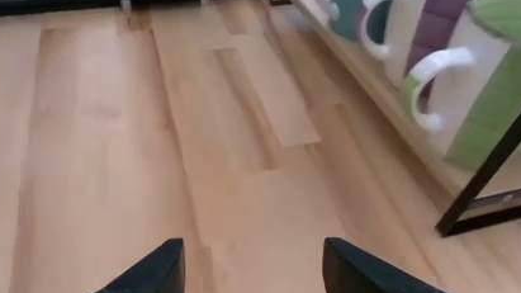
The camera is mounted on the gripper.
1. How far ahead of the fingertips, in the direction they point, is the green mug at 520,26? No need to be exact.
About 19 cm, forward only.
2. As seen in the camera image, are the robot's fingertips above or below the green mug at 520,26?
In the camera image, the robot's fingertips are below the green mug at 520,26.
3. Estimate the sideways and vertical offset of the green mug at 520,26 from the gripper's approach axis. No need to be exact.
Move 19 cm right and 6 cm up.
